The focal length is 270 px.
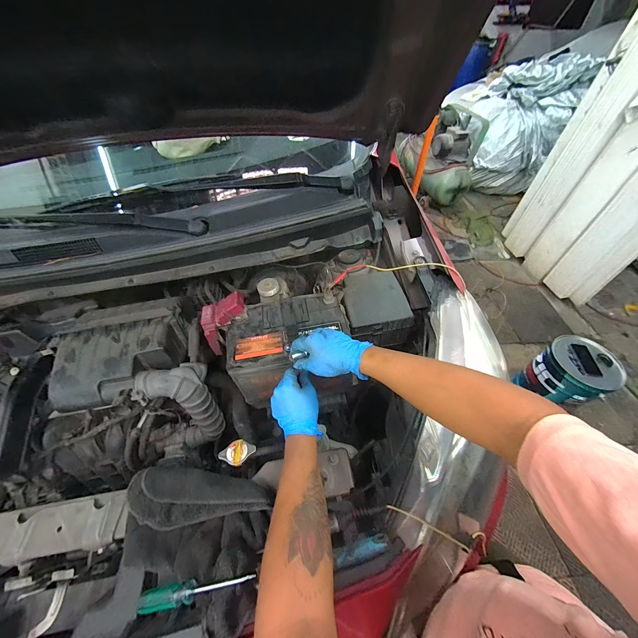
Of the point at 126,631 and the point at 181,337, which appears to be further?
the point at 181,337

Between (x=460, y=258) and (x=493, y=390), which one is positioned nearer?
(x=493, y=390)

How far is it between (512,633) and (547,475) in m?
0.19

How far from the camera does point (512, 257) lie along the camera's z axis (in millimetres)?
2288

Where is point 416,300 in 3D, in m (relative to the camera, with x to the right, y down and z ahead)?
(0.234, -0.045, 0.643)

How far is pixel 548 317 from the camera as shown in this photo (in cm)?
188.4

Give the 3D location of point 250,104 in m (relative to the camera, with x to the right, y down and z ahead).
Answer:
(-0.123, -0.389, 0.486)

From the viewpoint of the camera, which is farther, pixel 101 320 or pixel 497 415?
pixel 101 320

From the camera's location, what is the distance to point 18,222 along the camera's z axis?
66.8 centimetres

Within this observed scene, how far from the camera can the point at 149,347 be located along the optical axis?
54.1 centimetres

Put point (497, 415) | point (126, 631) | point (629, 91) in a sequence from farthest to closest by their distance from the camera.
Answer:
point (629, 91) → point (126, 631) → point (497, 415)

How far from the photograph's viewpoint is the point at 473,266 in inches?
89.67

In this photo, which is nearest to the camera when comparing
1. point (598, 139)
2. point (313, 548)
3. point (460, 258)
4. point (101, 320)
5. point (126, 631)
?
point (313, 548)

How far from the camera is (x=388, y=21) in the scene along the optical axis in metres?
0.36

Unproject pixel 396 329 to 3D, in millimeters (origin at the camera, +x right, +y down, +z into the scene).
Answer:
(169, 22, 586)

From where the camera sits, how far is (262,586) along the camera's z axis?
0.29 metres

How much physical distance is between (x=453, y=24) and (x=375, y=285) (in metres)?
0.42

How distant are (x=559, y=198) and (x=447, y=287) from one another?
6.497 ft

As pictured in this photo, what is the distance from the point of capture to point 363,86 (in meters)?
0.46

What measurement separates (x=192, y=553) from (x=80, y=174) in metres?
2.25

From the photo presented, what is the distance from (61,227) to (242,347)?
0.54 m

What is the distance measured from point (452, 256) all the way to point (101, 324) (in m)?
2.42

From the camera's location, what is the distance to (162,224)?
63.1 cm
